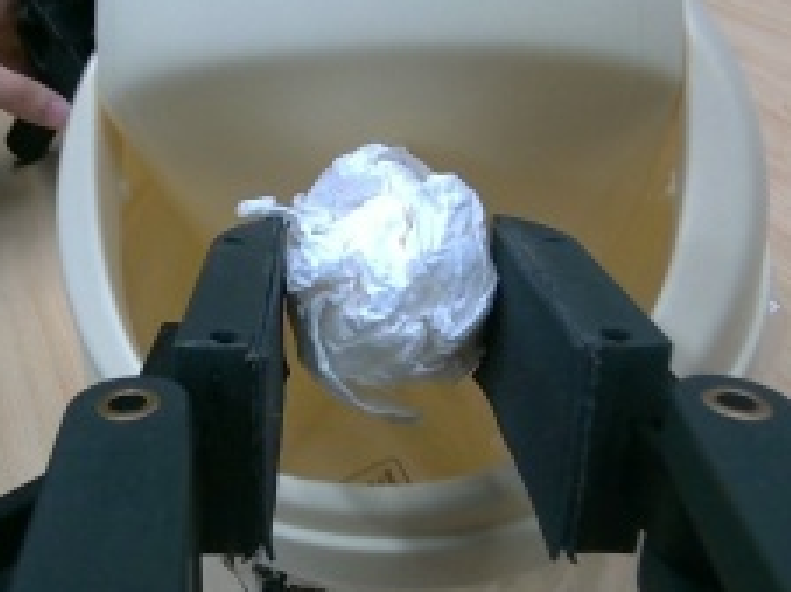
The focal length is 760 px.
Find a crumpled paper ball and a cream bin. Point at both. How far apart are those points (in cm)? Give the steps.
Crumpled paper ball: at (390, 271), depth ~ 8.8 cm
Cream bin: at (719, 246), depth ~ 10.8 cm
Offset across the image ~ 4.9 cm
Depth offset = 10.8 - 8.8 = 2.0 cm
Total distance = sqrt(offset across the image**2 + depth offset**2) = sqrt(4.9**2 + 2.0**2) = 5.3 cm
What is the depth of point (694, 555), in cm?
6.3
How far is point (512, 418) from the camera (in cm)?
8.8
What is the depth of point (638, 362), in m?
0.070
